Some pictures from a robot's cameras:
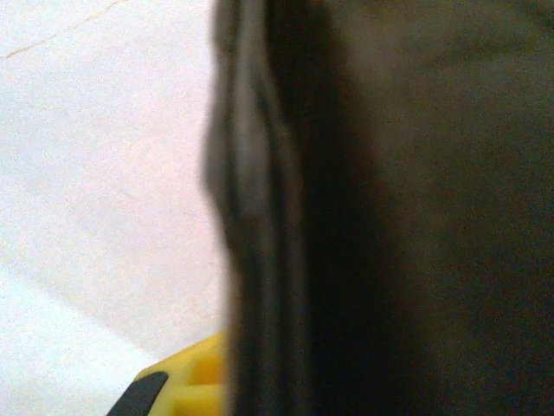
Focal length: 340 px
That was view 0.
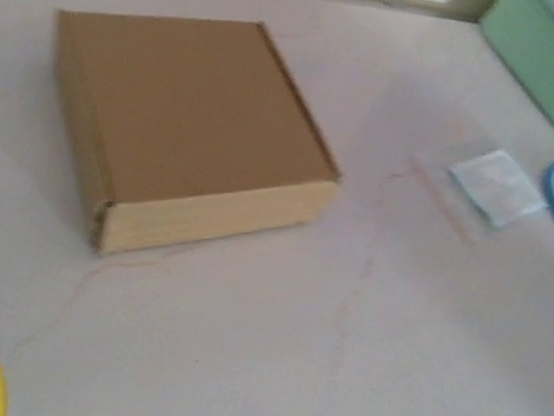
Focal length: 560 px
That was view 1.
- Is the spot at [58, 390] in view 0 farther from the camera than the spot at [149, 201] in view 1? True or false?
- false
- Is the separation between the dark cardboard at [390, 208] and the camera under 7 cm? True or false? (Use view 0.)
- false
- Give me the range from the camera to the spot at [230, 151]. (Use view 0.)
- 17.8 cm
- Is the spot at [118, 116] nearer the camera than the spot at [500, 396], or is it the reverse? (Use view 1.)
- the spot at [118, 116]
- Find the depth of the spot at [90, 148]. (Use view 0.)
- 17.6 cm
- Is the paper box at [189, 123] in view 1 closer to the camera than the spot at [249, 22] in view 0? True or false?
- false
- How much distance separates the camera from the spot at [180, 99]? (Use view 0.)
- 19.0 cm
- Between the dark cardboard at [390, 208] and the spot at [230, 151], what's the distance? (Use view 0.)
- 8.7 cm
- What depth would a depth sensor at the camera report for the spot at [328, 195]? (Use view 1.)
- 37.3 cm
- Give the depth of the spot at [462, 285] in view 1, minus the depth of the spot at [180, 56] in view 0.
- 22.4 cm
